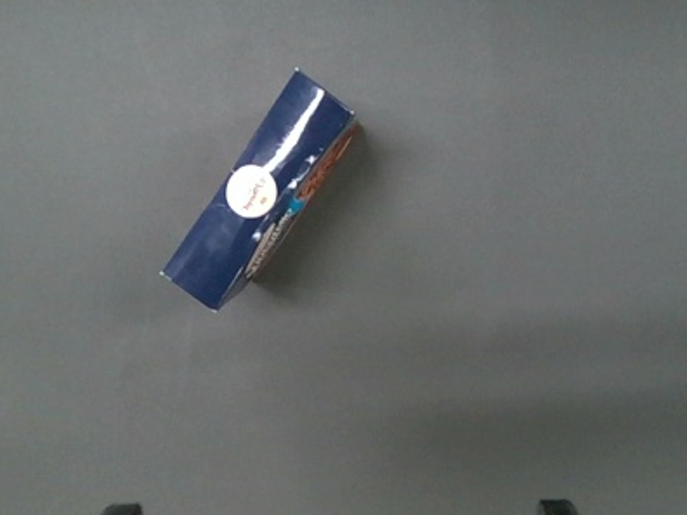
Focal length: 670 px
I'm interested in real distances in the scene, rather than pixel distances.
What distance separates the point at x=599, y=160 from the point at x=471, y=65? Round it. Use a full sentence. Measured point to point, the point at x=599, y=160 and the point at x=471, y=65 are 12 centimetres apart.
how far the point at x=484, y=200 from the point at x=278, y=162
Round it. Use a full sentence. The Euclidean distance from the point at x=484, y=200 to the point at x=278, y=162 measures 19 centimetres.
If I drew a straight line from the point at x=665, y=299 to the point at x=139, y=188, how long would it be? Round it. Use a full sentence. distance from the point at x=665, y=299 to the point at x=139, y=188 is roughly 43 centimetres
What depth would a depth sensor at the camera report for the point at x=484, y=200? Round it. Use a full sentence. The point at x=484, y=200 is at a depth of 53 centimetres.
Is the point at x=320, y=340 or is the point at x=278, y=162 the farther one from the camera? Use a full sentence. Between the point at x=320, y=340 and the point at x=278, y=162, the greater distance from the camera belongs to the point at x=320, y=340.
